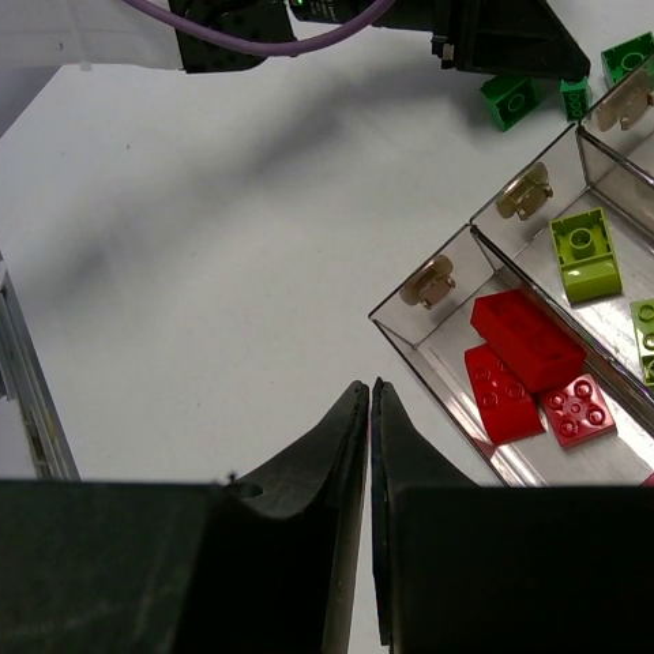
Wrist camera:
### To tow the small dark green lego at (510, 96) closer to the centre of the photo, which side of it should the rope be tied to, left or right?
left

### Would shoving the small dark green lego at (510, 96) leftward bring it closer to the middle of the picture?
yes

